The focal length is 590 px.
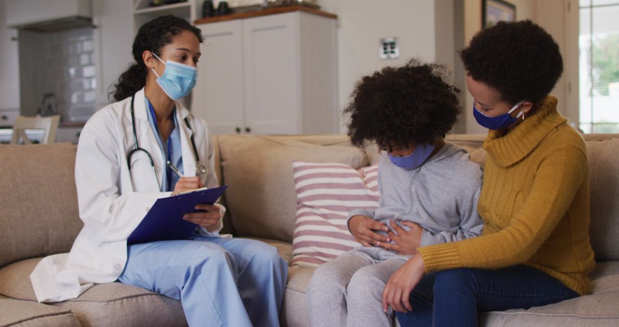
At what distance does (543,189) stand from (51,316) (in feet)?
3.97

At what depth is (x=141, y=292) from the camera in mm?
1652

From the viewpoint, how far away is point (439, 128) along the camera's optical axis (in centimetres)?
162

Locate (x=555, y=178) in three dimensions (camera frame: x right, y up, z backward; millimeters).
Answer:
(544, -34, -1301)

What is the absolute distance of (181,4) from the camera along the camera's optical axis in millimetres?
4805

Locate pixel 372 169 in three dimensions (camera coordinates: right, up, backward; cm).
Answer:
(22, -2, -211)

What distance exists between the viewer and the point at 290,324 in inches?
71.1

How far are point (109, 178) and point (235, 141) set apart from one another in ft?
2.85

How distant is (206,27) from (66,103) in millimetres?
2754

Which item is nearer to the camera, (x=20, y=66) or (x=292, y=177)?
(x=292, y=177)

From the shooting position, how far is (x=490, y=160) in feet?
5.19

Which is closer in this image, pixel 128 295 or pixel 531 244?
pixel 531 244

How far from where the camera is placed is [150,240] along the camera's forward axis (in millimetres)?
1820

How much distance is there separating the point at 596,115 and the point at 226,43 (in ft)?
14.5

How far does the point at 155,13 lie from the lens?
5227mm

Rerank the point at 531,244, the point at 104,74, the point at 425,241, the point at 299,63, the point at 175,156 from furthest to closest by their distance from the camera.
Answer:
the point at 104,74
the point at 299,63
the point at 175,156
the point at 425,241
the point at 531,244

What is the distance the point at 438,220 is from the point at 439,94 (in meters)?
0.35

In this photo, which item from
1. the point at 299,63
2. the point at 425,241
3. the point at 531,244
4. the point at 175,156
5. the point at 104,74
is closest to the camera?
the point at 531,244

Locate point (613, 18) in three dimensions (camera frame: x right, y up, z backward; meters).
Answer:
(3.44, 1.64, -6.66)

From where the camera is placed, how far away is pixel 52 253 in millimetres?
2059

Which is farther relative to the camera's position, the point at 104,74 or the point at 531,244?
the point at 104,74

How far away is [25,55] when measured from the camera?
6348mm

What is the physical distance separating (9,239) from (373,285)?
1255mm
